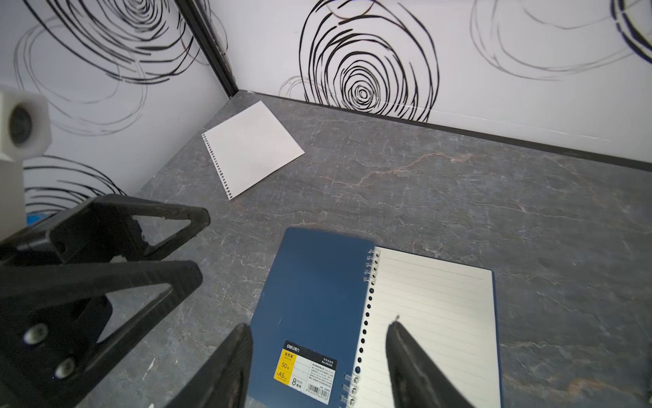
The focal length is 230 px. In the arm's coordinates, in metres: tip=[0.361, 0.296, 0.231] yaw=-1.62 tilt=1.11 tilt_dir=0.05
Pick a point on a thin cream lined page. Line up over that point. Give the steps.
Thin cream lined page: pixel (438, 295)
Spot straight below the gripper: (356, 367)
Error right in the picture: about 0.110 m
Error up in the picture: about 0.070 m
Picture right, in the arm's axes = (cos(yaw), sin(yaw)) = (cos(-1.62), sin(-1.62)) = (-0.049, -0.999)
Picture up, in the arm's axes = (-sin(yaw), cos(yaw)) = (0.999, -0.049)
Move = error right * picture right + error up * picture up = 0.110 * (-0.049, -0.999) + 0.070 * (0.999, -0.049) = (0.065, -0.113) m
Target = tip + move = (0.361, 0.296) + (0.065, -0.113) = (0.426, 0.183) m
Length of the move = sqrt(0.065^2 + (-0.113)^2) = 0.130 m
Already lined up (within 0.02 m)? 0.130 >= 0.02, so no
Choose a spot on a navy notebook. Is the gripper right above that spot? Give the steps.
Navy notebook: pixel (342, 285)
Spot straight below the gripper: (356, 367)
Error right in the picture: about -0.010 m
Error up in the picture: about 0.089 m
Picture right, in the arm's axes = (cos(yaw), sin(yaw)) = (cos(-1.62), sin(-1.62)) = (-0.049, -0.999)
Picture up, in the arm's axes = (-sin(yaw), cos(yaw)) = (0.999, -0.049)
Move = error right * picture right + error up * picture up = -0.010 * (-0.049, -0.999) + 0.089 * (0.999, -0.049) = (0.089, 0.006) m
Target = tip + move = (0.361, 0.296) + (0.089, 0.006) = (0.450, 0.302) m
Length of the move = sqrt(0.089^2 + 0.006^2) = 0.089 m
Lined up (within 0.02 m)? 0.089 >= 0.02, so no
